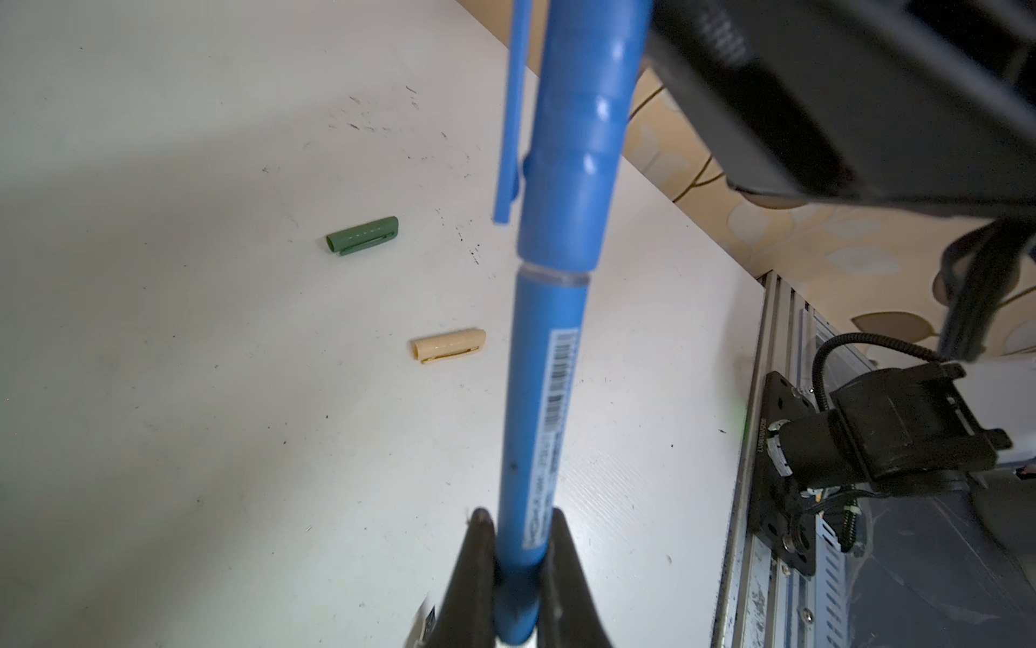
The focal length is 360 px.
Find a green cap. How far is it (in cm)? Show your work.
Position in the image: (362, 236)
Edge pixels: (328, 247), (398, 226)
Span in the image = √((398 − 328)² + (247 − 226)²) = 73 px
Real span ≈ 5.6 cm
Depth = focal length × real span ÷ span in the image = 360 × 5.6 ÷ 73 = 27.6 cm
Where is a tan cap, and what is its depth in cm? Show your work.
Position in the image: (449, 346)
Edge pixels: (412, 353), (486, 337)
Span in the image = √((486 − 412)² + (353 − 337)²) = 76 px
Real span ≈ 5.8 cm
Depth = focal length × real span ÷ span in the image = 360 × 5.8 ÷ 76 = 27.5 cm
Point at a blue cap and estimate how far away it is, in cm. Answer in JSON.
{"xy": [584, 141], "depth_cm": 4.8}
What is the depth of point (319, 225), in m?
0.283
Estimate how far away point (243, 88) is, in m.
0.312
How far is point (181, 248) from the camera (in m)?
0.235
